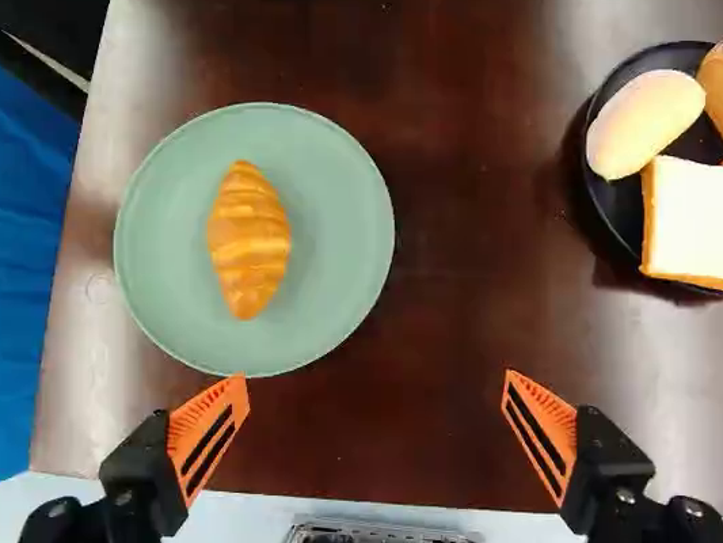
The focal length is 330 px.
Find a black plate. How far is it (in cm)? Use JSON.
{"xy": [617, 198], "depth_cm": 29.5}
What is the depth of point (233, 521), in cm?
93.4
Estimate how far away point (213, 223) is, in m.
0.271
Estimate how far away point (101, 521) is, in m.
0.102
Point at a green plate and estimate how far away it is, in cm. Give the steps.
Pixel: (330, 186)
Endpoints: (114, 239), (394, 239)
Size in the image = 394 − 114 = 280 px
Real size ≈ 25.8 cm
Depth = focal length × real size / size in the image = 330 × 25.8 / 280 = 30.4 cm
